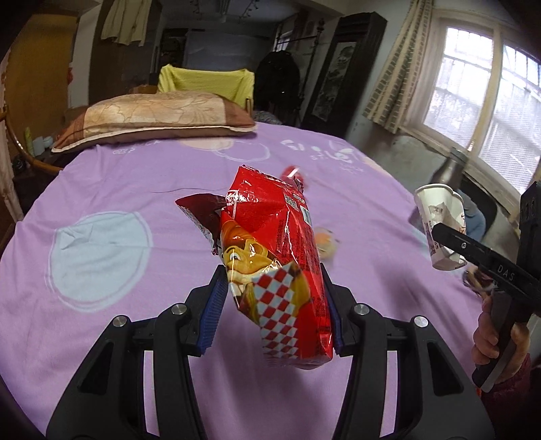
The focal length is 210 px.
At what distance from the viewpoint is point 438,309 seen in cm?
22.3

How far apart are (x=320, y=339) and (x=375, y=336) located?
0.023 m

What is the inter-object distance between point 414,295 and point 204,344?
0.308 m

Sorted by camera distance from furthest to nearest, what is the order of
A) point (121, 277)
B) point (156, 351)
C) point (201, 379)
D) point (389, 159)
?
point (389, 159)
point (121, 277)
point (201, 379)
point (156, 351)

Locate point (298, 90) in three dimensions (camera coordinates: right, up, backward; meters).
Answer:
(0.334, 1.543, -2.181)

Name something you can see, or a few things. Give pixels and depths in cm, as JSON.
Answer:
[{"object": "cup", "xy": [426, 205], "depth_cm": 17.2}, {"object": "brown pillow", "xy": [152, 118], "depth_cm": 42.5}, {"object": "red snack bag", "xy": [277, 257], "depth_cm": 9.1}, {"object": "dark red wrapper", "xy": [200, 210], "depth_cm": 11.2}, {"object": "purple cloth", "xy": [135, 176], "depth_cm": 32.0}]

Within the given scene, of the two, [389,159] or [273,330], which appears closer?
[273,330]

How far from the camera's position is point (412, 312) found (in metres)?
0.218

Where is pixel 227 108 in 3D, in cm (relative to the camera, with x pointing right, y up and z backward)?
(-12.7, 31.7, -53.8)

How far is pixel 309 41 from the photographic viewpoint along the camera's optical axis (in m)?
1.971

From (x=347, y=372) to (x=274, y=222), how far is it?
0.169 metres

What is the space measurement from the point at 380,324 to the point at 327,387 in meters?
0.134

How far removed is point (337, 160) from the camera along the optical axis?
2.041 ft

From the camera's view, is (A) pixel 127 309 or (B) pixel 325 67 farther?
(B) pixel 325 67

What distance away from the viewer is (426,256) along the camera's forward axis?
0.324 meters

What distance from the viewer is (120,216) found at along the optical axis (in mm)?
239

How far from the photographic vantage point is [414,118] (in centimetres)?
116.3

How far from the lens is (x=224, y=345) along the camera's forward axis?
0.508 feet
